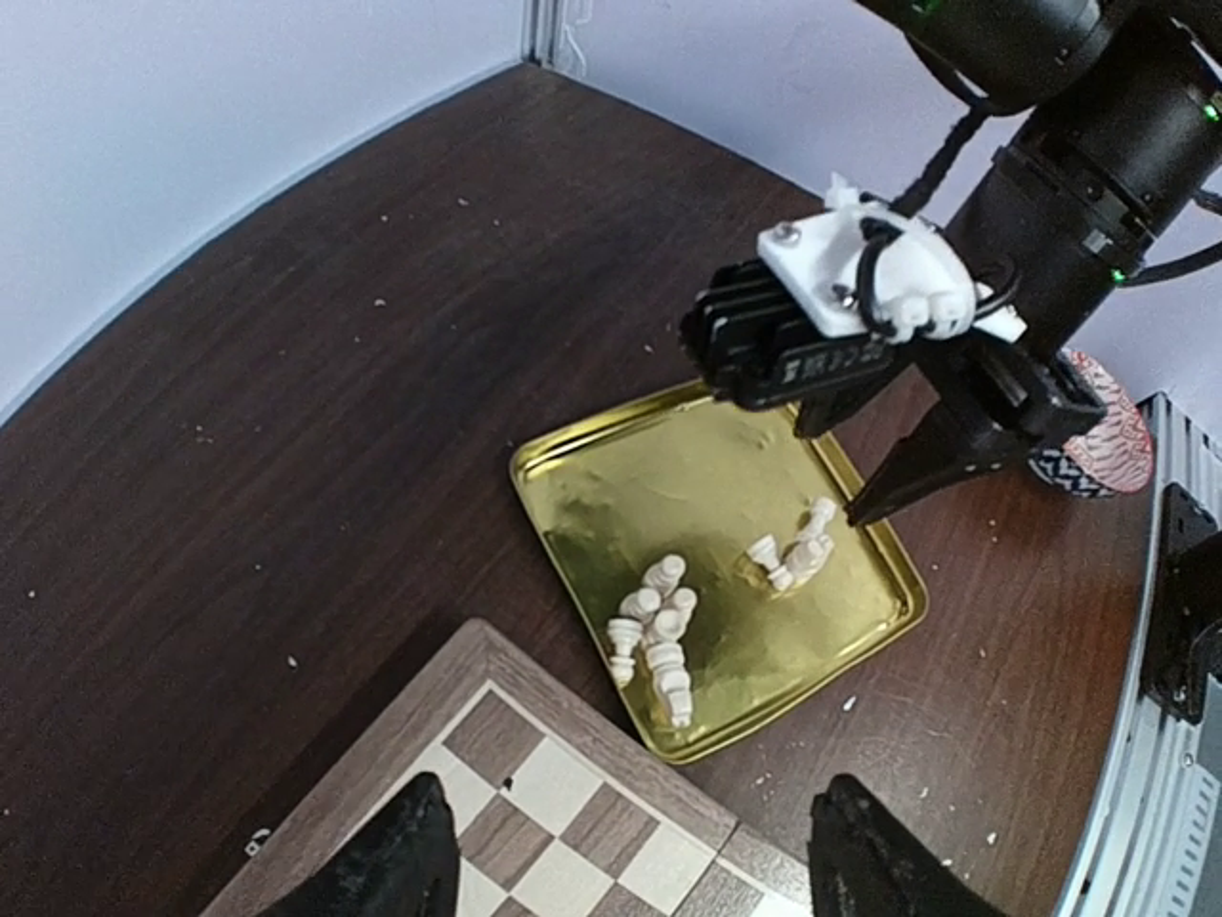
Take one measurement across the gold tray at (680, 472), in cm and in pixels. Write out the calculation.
Physical size: about 18.2 cm
Edges: (648, 397), (803, 700)
Size in the image = sqrt((803 - 648)^2 + (700 - 397)^2) = 340 px
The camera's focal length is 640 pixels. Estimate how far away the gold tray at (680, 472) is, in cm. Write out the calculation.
Distance from the camera = focal length * physical size / size in the image = 640 * 18.2 / 340 = 34.3 cm
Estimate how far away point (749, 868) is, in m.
0.231
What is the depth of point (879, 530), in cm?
33.9
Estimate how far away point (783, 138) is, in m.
0.527
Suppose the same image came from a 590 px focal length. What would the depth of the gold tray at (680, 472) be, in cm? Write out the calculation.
Distance from the camera = focal length * physical size / size in the image = 590 * 18.2 / 340 = 31.6 cm
